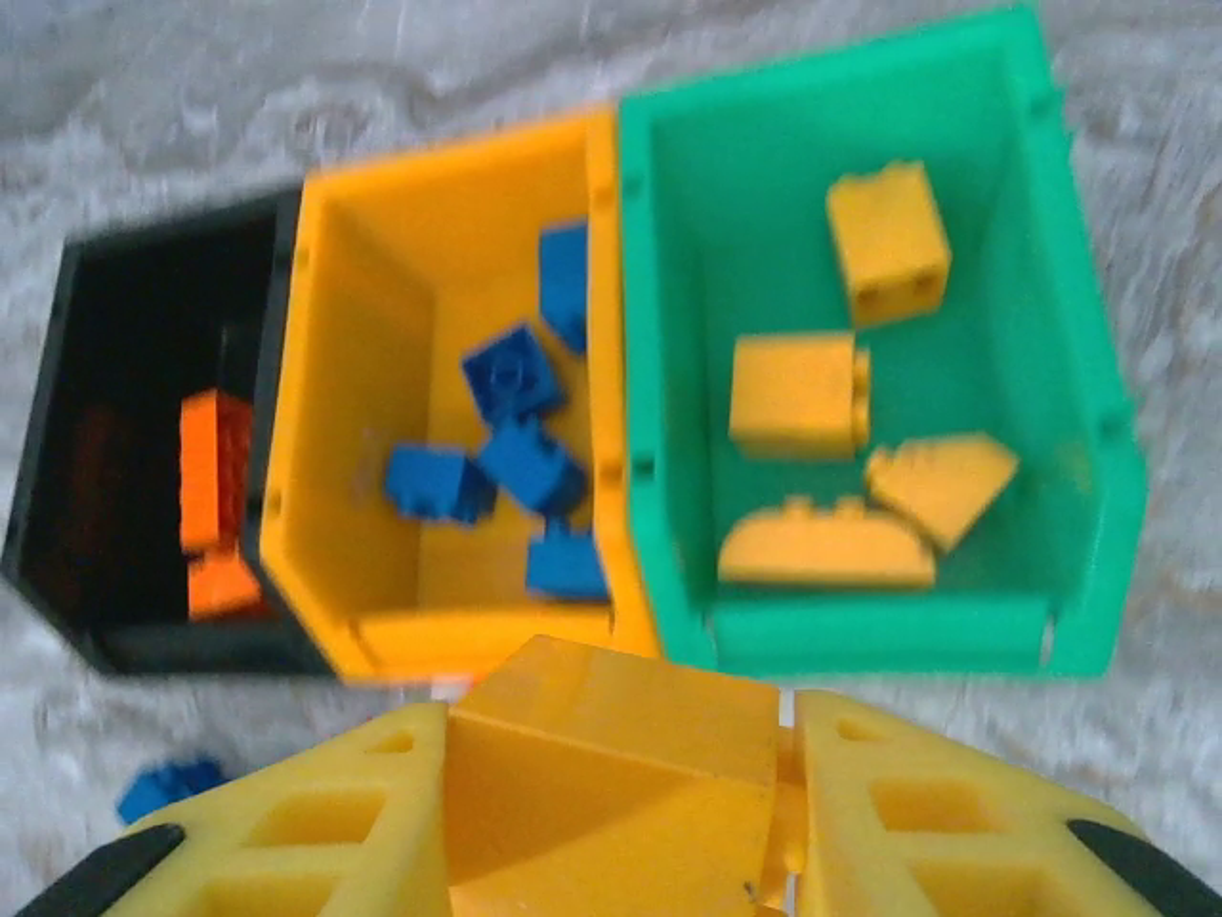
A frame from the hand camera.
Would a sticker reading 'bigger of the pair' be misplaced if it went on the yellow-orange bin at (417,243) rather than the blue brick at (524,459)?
no

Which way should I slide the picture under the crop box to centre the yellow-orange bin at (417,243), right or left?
right

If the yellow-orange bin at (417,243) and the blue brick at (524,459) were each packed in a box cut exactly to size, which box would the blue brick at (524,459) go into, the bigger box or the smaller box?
the smaller box

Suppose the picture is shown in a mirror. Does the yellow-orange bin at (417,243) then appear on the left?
no

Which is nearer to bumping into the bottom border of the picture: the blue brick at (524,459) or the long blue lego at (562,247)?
the blue brick

